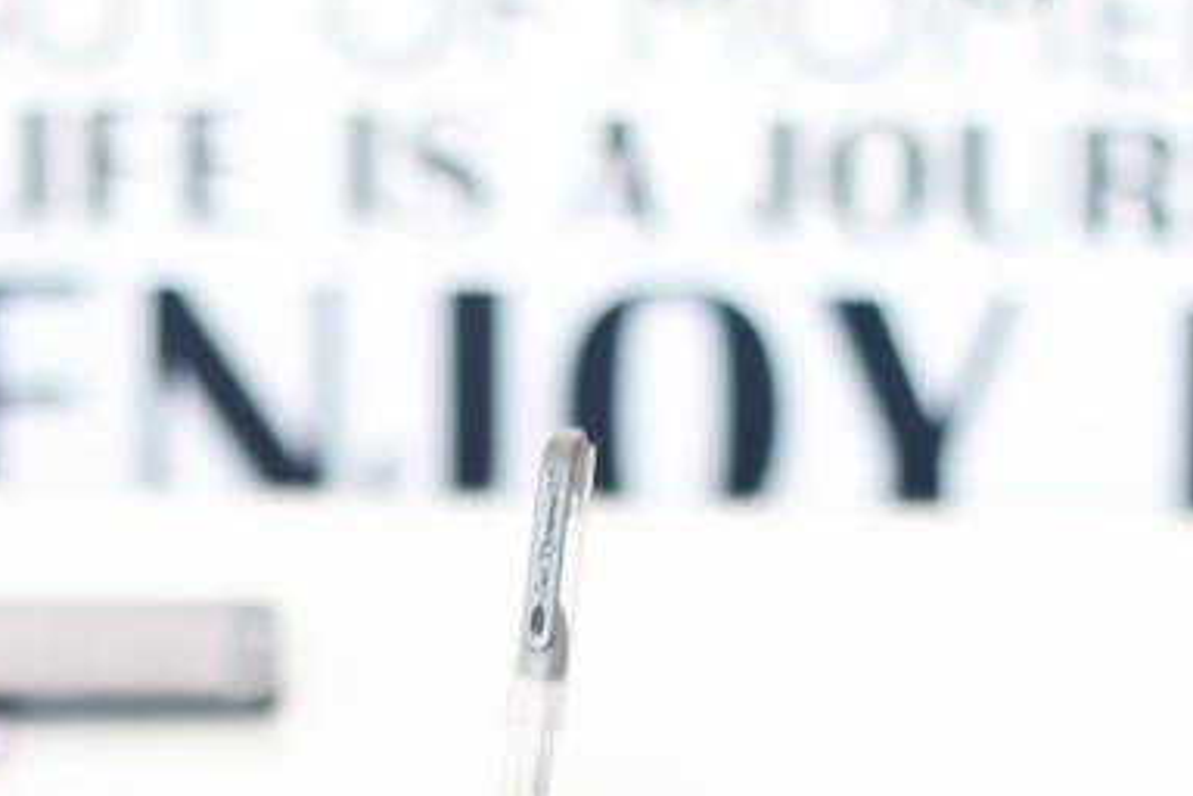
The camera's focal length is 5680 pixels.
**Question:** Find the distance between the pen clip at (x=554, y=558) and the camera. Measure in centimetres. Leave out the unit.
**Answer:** 93.4

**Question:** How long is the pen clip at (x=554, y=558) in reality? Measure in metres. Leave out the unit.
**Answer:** 0.042

